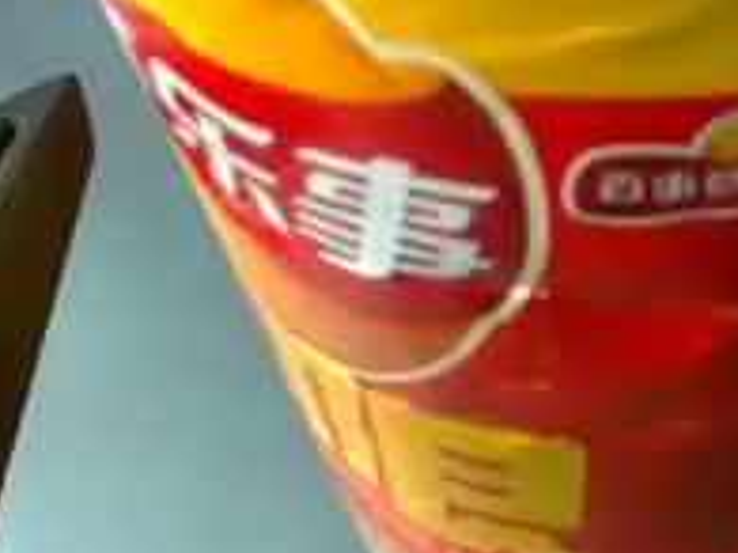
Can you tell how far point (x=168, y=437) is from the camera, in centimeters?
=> 23.7
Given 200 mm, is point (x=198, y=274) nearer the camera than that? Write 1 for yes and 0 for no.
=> 0
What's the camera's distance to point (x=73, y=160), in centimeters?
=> 12.7
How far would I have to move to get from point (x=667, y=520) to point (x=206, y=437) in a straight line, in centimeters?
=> 14.9
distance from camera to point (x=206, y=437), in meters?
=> 0.236
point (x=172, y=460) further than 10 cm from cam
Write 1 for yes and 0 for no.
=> 1
